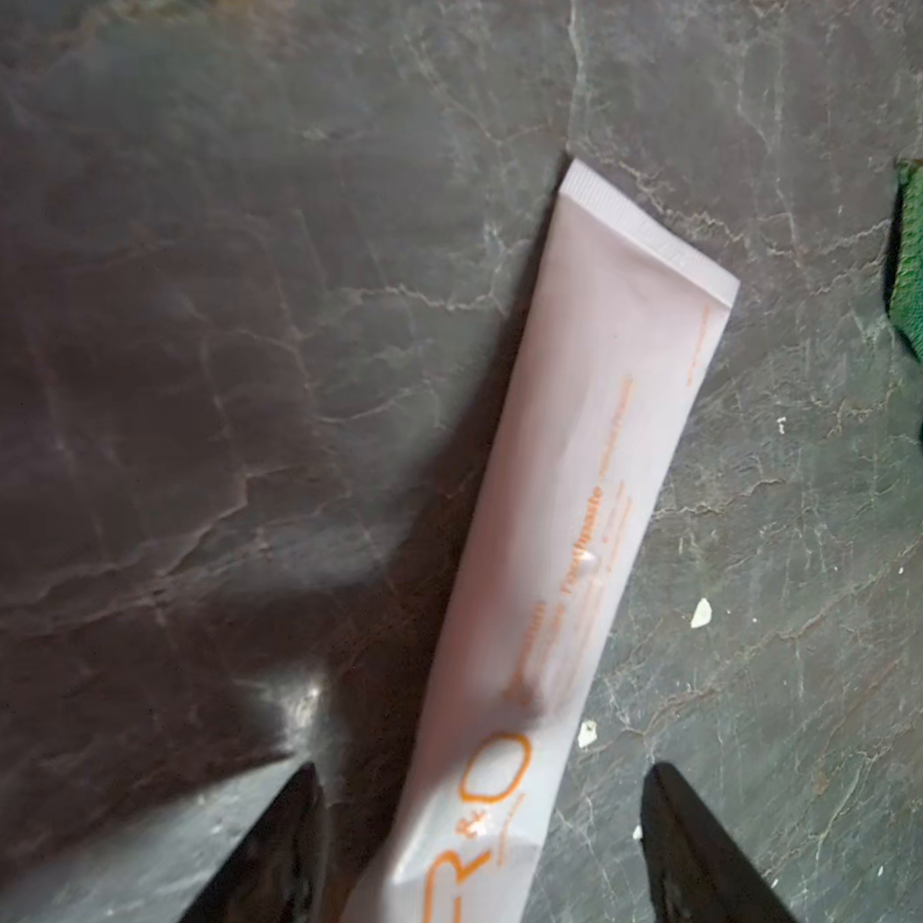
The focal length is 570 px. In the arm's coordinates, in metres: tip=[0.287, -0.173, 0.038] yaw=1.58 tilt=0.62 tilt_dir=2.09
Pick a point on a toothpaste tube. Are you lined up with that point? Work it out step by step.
Toothpaste tube: at (592, 461)
Where the gripper would land if lowered vertically: (433, 732)
Error right in the image: about 0.035 m
Error up in the image: about 0.048 m
Image right, in the arm's axes = (cos(yaw), sin(yaw)) = (cos(1.58), sin(1.58)) = (-0.009, 1.000)
Image up, in the arm's axes = (-sin(yaw), cos(yaw)) = (-1.000, -0.009)
Move = error right * image right + error up * image up = 0.035 * (-0.009, 1.000) + 0.048 * (-1.000, -0.009) = (-0.048, 0.035) m
Goal = tip + move = (0.287, -0.173) + (-0.048, 0.035) = (0.239, -0.138) m
Length of the move = sqrt((-0.048)^2 + 0.035^2) = 0.059 m
Lined up (within 0.02 m)? 0.059 >= 0.02, so no
